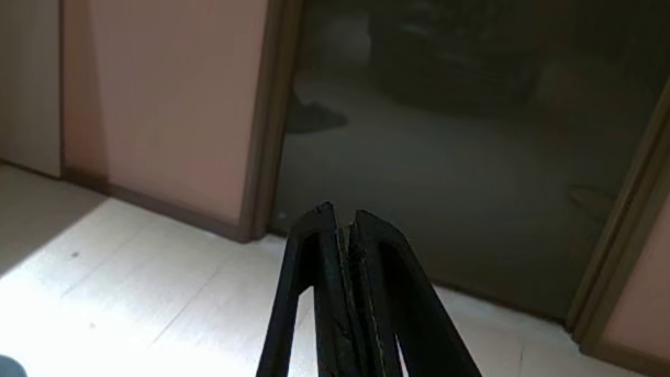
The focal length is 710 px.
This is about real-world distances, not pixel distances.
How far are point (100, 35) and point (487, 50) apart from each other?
749mm

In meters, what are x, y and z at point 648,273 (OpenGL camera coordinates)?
(0.551, -0.151, -1.275)

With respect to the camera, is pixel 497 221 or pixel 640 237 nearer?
pixel 640 237

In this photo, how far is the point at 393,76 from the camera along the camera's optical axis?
133.4 cm

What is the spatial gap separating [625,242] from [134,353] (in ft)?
2.83

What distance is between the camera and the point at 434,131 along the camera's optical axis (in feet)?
4.43

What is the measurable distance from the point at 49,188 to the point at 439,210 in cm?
84.6

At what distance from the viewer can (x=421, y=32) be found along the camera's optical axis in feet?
4.22

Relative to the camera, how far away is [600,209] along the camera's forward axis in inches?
51.80

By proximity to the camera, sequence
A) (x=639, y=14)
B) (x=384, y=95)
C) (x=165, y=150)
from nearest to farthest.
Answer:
1. (x=639, y=14)
2. (x=384, y=95)
3. (x=165, y=150)

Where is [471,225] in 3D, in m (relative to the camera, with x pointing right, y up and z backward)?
(0.265, -0.075, -1.405)

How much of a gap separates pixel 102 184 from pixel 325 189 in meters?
0.51

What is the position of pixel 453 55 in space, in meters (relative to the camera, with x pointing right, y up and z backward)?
(0.205, 0.230, -1.288)

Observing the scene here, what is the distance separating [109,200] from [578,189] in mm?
964

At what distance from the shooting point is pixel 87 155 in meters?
1.55

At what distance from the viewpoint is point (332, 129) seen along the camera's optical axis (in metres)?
1.41

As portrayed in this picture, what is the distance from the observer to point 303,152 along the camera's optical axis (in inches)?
57.04

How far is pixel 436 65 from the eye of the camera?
1.30 meters

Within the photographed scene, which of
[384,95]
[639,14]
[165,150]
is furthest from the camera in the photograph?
[165,150]

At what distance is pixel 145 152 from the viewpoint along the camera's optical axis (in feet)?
4.92

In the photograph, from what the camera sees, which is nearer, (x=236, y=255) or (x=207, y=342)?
(x=207, y=342)

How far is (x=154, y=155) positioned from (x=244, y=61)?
30.2 centimetres
